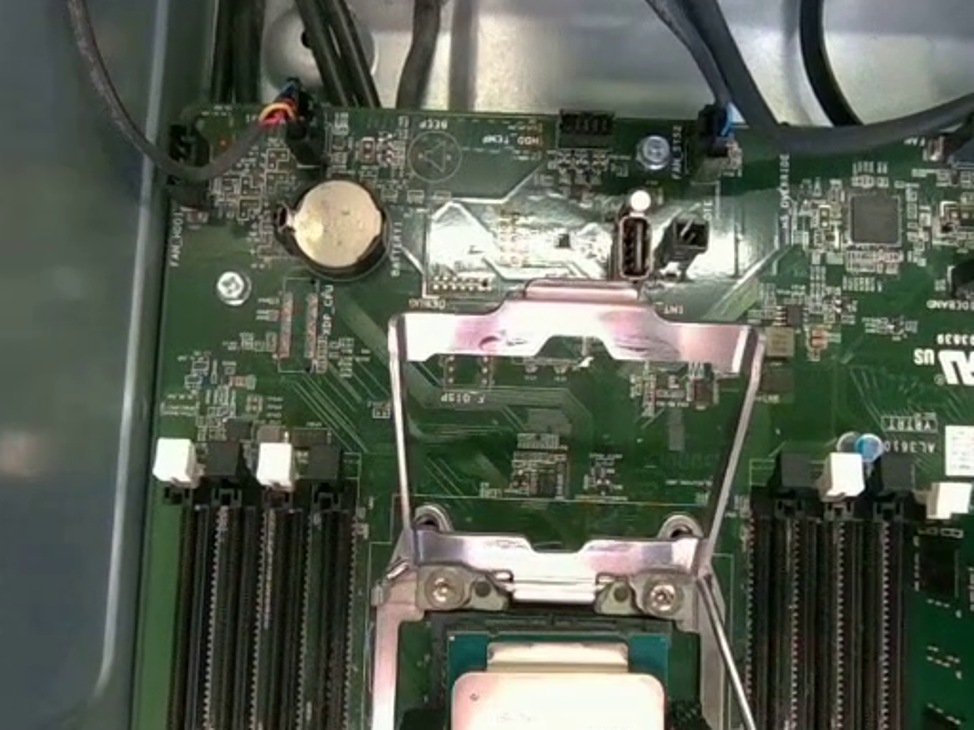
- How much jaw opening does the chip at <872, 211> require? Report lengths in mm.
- Something like 11 mm.
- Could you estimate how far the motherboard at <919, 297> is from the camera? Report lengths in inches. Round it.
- Looks like 7 in.
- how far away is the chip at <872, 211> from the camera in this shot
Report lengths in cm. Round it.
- Maybe 17 cm.
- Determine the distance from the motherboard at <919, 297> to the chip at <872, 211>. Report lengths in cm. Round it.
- They're about 2 cm apart.
